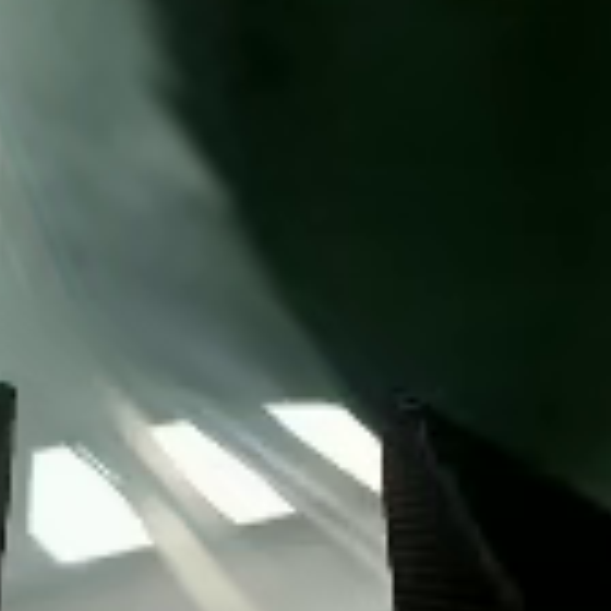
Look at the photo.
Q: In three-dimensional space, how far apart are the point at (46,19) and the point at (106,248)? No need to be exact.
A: 59 mm
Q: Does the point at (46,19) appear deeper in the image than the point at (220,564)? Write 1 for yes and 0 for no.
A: 0
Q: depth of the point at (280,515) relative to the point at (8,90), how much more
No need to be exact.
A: 80 mm
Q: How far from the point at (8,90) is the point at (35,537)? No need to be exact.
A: 117 mm
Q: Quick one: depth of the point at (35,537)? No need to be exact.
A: 340 mm
